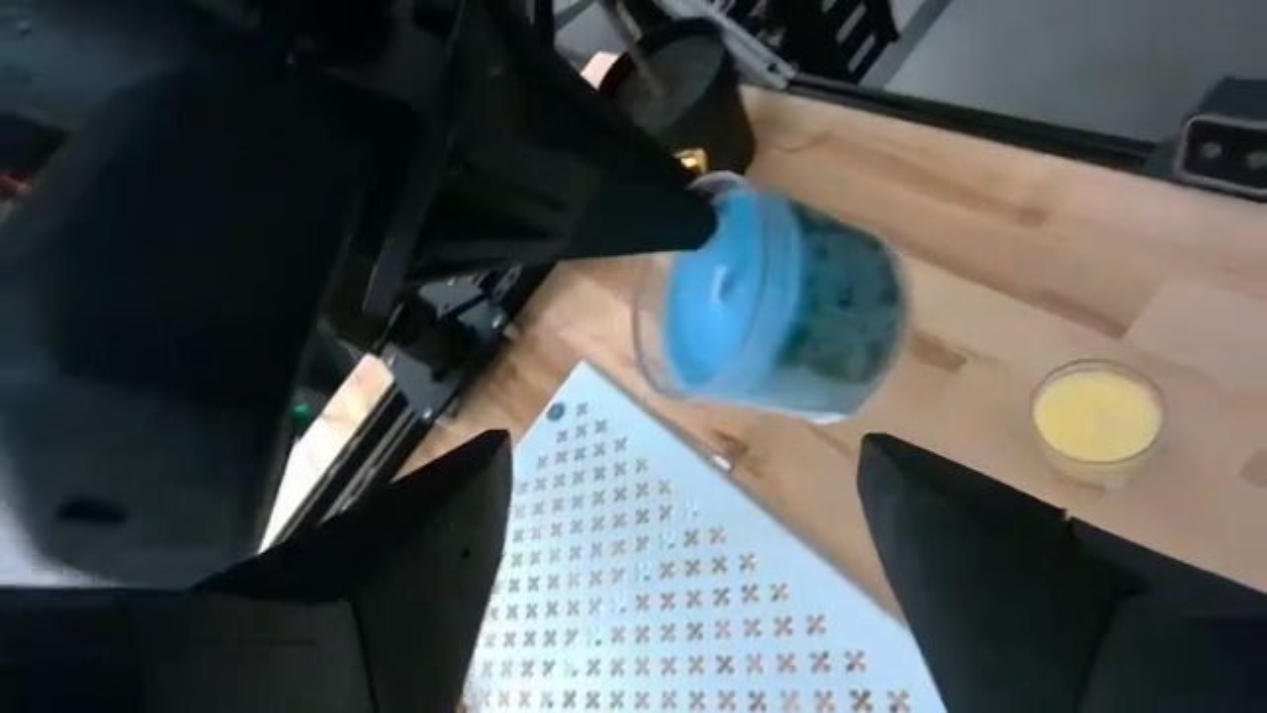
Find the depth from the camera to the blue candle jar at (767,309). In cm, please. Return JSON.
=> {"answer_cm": 13.0}
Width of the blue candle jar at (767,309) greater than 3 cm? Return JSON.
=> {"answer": true}
